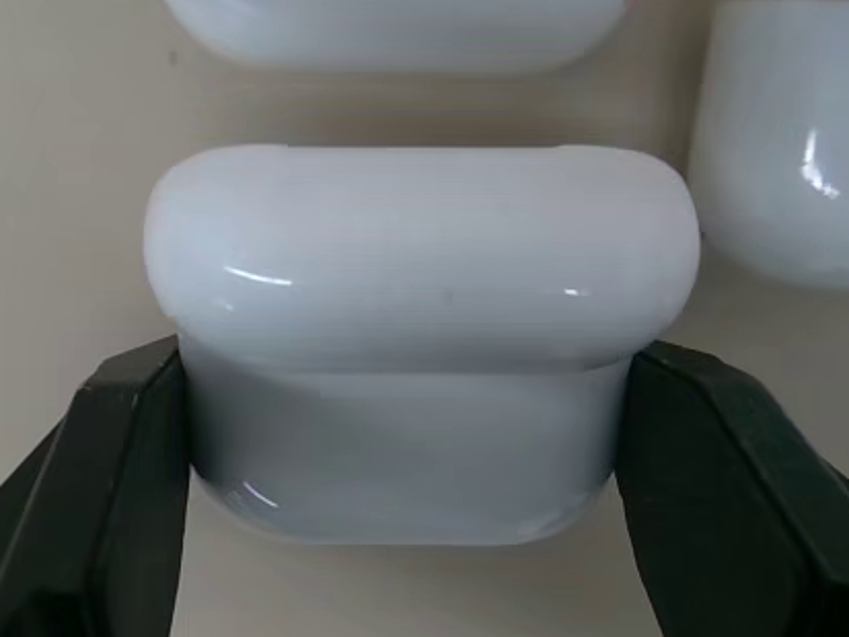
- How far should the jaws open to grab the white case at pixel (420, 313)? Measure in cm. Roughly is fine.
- 5 centimetres.
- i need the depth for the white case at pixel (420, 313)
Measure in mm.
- 74 millimetres.
